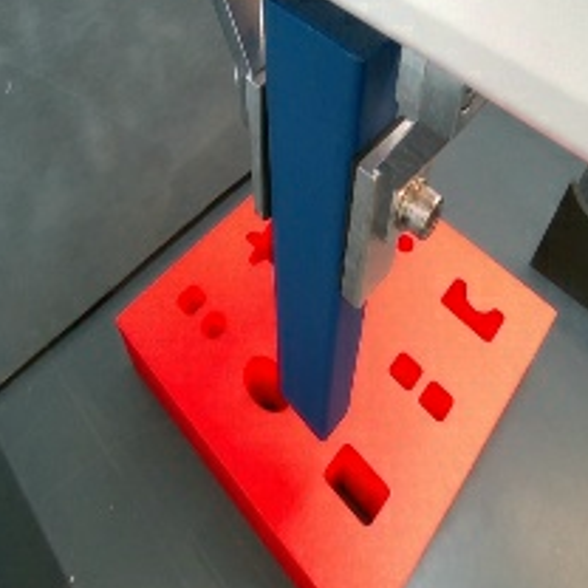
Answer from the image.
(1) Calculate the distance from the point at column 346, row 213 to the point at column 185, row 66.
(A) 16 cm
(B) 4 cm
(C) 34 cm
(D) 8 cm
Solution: C
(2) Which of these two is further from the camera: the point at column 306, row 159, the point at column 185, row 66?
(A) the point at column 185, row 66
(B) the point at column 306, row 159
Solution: A
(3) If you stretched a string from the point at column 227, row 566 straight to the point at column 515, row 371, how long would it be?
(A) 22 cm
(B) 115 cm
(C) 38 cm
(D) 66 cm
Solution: A
